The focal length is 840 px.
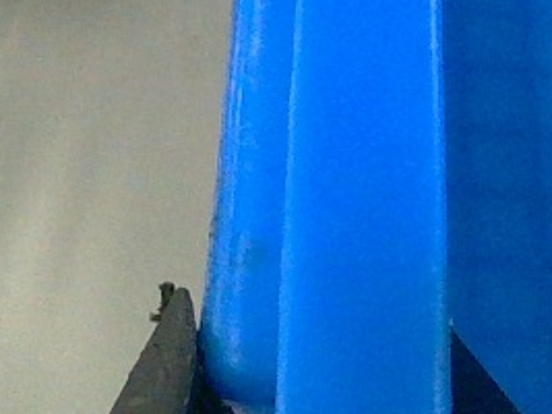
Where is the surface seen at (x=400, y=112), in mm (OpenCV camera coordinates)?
(12, -9, 78)

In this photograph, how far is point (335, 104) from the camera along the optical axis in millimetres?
79

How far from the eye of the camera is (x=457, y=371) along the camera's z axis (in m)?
0.08

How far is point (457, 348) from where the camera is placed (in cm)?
8.3

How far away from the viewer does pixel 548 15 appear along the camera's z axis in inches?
10.68

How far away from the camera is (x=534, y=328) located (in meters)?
0.24

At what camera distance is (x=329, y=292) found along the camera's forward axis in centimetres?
7.4

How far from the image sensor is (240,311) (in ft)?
0.28

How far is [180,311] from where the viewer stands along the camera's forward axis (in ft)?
0.31

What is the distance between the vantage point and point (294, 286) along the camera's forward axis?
0.242ft

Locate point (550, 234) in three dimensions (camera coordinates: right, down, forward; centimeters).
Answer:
(8.0, 0.8, 24.9)
